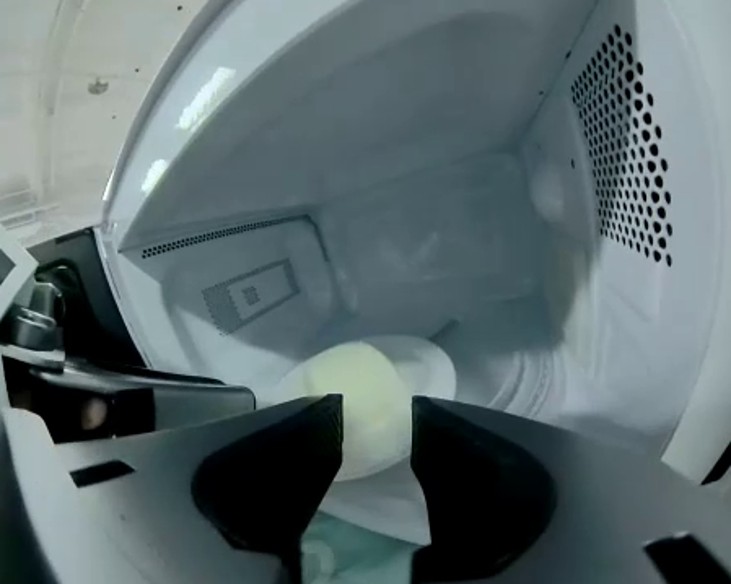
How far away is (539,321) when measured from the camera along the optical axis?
0.198m

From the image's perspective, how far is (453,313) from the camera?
0.918ft

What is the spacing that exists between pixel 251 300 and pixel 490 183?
0.307 metres

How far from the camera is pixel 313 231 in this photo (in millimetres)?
348

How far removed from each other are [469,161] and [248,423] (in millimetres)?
290

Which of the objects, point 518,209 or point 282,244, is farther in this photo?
point 282,244

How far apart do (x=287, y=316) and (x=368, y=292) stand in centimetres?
12.1

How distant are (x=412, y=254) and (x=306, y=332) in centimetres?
17.6

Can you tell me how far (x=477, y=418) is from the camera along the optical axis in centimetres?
7.1

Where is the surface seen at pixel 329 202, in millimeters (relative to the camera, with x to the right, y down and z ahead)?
(-51, -123, 325)

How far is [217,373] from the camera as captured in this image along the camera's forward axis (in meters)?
0.228

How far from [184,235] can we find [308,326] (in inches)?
7.53

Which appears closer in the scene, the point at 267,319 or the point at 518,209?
the point at 518,209

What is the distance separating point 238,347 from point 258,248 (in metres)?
0.117

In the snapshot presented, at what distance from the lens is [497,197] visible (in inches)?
9.31

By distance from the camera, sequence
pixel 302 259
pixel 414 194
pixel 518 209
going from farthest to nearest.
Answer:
1. pixel 302 259
2. pixel 414 194
3. pixel 518 209

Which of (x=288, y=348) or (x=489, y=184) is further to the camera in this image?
(x=288, y=348)

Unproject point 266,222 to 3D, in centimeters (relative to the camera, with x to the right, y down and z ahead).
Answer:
(-12.0, -8.2, 27.8)

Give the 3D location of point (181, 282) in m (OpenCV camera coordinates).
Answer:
(-0.169, -0.006, 0.199)

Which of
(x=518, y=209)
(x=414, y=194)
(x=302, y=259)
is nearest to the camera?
(x=518, y=209)

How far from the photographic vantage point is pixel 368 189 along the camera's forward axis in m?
0.297

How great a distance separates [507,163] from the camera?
0.215 metres

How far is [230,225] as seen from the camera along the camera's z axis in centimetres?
23.3
